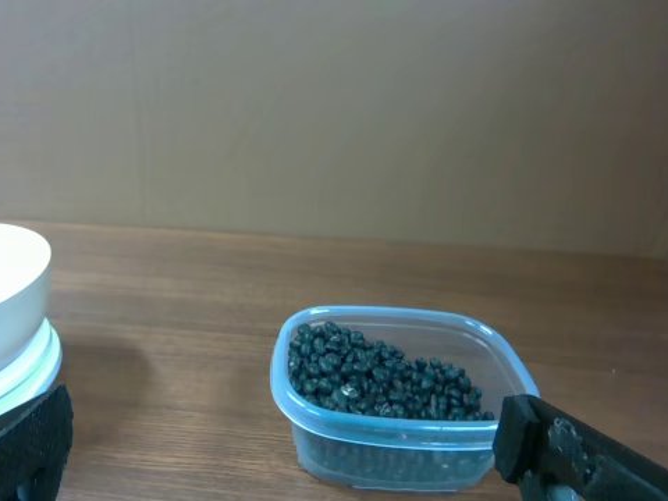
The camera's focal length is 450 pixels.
**The surface at (171, 169) to the surface at (4, 31), how far?
Options: 25.1 cm | 8.5 cm | 14.7 cm**
25.1 cm

**what depth is the surface at (112, 235) at
Options: 127.7 cm | 58.4 cm**
58.4 cm

**Find the distance between the surface at (171, 169) and the camera.
Options: 59.0 cm | 37.8 cm | 92.3 cm | 144.4 cm**
59.0 cm

